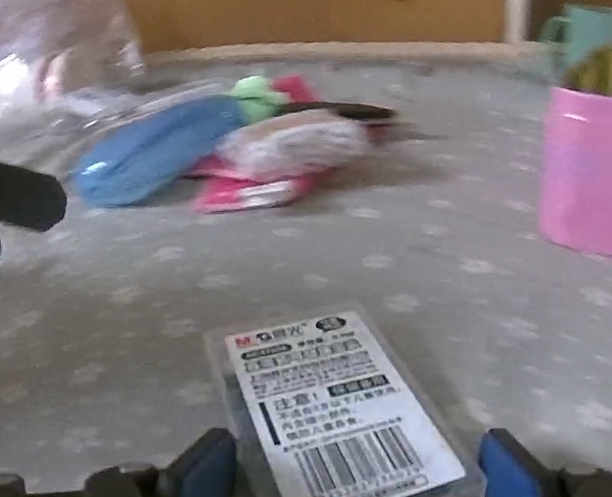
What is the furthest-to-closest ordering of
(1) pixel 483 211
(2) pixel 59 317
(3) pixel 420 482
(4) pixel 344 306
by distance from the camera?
(1) pixel 483 211
(2) pixel 59 317
(4) pixel 344 306
(3) pixel 420 482

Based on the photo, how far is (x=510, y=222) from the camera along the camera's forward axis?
26.8 centimetres

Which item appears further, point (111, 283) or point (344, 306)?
point (111, 283)

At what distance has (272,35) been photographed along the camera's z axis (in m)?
0.602

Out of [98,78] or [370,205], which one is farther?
[98,78]

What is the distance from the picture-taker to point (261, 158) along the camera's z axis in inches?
11.94

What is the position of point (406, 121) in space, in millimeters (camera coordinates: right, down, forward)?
(78, -101, 466)

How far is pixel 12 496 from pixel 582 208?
0.751 feet

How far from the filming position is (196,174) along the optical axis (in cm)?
35.8

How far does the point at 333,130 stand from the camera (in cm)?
31.0

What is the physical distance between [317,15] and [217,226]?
0.378 metres

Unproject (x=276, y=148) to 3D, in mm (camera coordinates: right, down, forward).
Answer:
(-15, -51, 305)

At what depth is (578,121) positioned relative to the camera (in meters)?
0.222

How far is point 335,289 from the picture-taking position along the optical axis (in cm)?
22.4

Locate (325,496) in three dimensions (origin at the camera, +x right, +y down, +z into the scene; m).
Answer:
(0.004, 0.056, 0.128)

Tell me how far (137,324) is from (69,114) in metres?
0.381

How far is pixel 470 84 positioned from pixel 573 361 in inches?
17.75

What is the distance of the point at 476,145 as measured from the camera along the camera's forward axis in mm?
389

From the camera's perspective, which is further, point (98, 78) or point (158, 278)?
point (98, 78)

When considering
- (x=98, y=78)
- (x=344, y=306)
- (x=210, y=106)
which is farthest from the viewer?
(x=98, y=78)

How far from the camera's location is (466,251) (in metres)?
0.244

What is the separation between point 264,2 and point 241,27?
1.42 inches

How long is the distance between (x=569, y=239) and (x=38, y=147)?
43.1cm
